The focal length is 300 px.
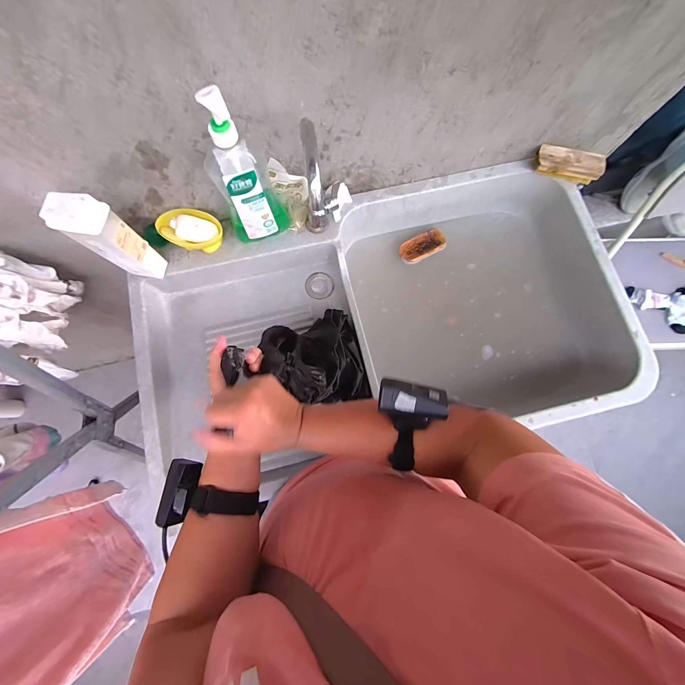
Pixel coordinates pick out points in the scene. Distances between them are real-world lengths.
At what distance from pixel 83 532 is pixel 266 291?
22.43 inches

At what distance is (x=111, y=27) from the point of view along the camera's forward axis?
31.3 cm

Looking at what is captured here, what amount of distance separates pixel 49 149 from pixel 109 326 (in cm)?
88.7

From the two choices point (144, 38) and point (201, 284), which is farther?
point (201, 284)

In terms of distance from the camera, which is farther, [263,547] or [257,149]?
[257,149]

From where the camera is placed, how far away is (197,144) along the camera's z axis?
461 millimetres

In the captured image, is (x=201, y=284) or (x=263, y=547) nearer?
(x=263, y=547)

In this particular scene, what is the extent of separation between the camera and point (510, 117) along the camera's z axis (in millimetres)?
531

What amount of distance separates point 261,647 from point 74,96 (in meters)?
0.591

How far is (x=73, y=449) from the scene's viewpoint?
466mm

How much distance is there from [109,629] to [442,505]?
59.8 cm

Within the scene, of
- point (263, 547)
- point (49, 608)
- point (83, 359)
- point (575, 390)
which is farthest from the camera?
point (83, 359)

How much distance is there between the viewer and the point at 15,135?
39.2cm

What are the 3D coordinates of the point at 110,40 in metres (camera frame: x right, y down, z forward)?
(-0.251, -0.327, 0.324)

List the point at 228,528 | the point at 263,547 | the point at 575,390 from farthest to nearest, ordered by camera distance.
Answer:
the point at 575,390, the point at 263,547, the point at 228,528

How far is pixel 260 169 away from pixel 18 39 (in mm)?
276

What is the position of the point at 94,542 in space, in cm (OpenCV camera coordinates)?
(-45.7, 37.0, 55.2)

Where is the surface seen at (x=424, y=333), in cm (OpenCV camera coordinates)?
(19.7, -2.1, 71.4)

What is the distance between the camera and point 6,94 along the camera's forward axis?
34.8 centimetres

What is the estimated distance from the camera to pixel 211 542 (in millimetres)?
299

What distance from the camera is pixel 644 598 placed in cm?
15.0

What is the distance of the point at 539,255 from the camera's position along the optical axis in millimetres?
669

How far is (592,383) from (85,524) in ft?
3.390
